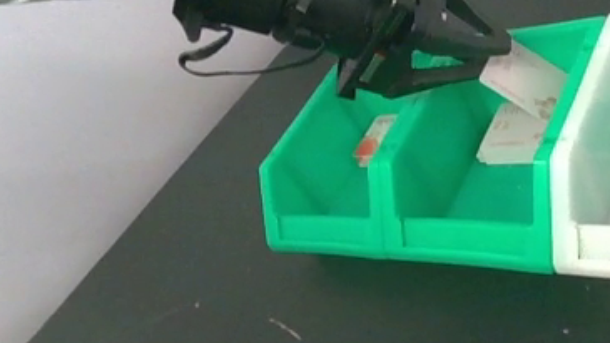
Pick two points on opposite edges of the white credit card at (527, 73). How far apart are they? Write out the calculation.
Real span ~ 4.0 cm
Edges: (511, 101), (539, 55)
Span in pixels = sqrt((539 - 511)**2 + (101 - 55)**2) = 54 px
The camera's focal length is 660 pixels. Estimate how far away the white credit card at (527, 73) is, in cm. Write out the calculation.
Distance from the camera = focal length * real span / span in pixels = 660 * 4.0 / 54 = 48.9 cm
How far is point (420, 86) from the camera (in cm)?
43.8
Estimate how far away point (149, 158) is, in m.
0.823
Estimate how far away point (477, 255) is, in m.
0.409
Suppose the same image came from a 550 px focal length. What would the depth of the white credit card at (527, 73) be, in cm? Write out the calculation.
Distance from the camera = focal length * real span / span in pixels = 550 * 4.0 / 54 = 40.7 cm
